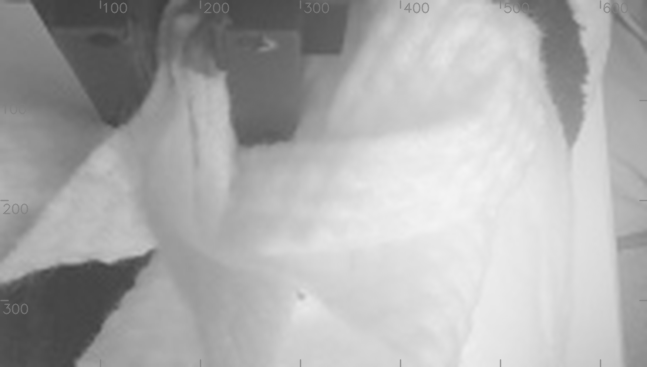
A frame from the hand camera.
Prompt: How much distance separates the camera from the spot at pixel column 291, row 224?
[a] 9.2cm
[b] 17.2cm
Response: [a] 9.2cm

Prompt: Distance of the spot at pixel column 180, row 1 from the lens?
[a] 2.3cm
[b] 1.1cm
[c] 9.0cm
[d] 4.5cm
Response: [c] 9.0cm

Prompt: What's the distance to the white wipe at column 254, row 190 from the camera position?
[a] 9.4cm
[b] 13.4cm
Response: [a] 9.4cm

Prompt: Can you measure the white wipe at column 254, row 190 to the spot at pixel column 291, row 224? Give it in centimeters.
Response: 0.7cm

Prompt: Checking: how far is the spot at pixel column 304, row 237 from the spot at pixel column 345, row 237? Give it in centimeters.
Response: 0.5cm

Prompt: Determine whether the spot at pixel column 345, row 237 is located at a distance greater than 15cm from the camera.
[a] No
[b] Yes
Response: [a] No

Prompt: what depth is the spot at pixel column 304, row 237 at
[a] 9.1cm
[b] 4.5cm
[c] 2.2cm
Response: [a] 9.1cm

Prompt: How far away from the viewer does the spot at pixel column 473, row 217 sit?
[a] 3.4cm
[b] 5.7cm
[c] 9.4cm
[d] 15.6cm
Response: [c] 9.4cm

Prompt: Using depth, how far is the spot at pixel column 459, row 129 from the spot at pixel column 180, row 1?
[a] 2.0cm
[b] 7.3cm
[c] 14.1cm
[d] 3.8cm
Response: [d] 3.8cm

